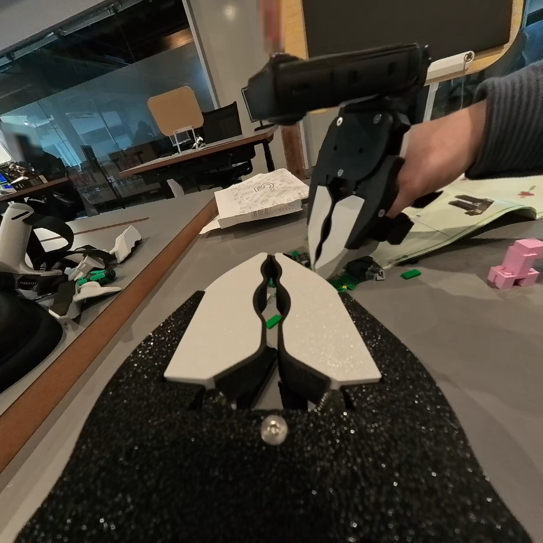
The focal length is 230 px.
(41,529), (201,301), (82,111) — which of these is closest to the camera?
(41,529)

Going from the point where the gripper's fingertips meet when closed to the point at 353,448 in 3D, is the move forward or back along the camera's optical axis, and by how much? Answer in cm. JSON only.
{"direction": "back", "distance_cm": 9.7}

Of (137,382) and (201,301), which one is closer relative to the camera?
(137,382)

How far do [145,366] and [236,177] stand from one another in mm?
2432

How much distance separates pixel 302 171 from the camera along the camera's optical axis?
2436 mm

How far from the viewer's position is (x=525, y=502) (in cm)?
10.2

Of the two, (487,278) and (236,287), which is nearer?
(236,287)

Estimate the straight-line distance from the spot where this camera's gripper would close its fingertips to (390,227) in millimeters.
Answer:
115

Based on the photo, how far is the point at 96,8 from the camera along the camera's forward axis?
284.0 centimetres

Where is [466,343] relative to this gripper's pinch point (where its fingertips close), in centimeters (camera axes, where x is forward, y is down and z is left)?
(2.2, 6.1, -14.2)

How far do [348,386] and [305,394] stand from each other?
1.6 cm

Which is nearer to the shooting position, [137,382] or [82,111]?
[137,382]

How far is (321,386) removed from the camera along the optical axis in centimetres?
6.6

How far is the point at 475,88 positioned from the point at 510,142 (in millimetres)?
4030

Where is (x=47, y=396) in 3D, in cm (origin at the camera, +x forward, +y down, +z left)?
(19.8, 10.9, 19.5)

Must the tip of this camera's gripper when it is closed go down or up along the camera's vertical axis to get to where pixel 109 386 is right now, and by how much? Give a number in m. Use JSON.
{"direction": "down", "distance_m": 0.040}

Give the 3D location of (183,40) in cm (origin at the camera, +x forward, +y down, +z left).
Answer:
(299.9, -304.7, 115.2)

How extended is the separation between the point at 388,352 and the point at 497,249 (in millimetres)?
262

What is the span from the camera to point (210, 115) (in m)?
2.371

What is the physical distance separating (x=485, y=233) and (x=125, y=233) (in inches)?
20.08

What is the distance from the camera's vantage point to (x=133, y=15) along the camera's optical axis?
9.591 ft

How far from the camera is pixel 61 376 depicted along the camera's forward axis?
0.210 m

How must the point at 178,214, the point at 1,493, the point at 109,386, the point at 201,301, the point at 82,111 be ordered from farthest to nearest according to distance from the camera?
the point at 82,111 → the point at 178,214 → the point at 1,493 → the point at 201,301 → the point at 109,386

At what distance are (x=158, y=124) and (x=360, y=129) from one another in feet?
6.528

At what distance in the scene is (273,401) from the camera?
164 millimetres

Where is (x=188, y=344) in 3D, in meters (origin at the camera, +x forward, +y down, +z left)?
(0.073, 0.024, 0.027)

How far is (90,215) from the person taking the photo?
268.4 centimetres
